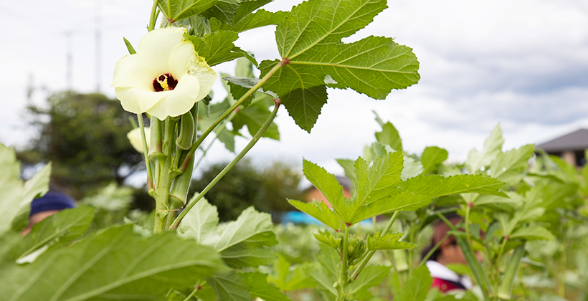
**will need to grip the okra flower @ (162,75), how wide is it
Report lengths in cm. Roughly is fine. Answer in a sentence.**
From the image, the width of the okra flower @ (162,75) is estimated at 9cm.

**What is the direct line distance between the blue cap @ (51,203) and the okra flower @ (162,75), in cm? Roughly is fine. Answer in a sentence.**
Measured point to point, the blue cap @ (51,203) and the okra flower @ (162,75) are 193cm apart.

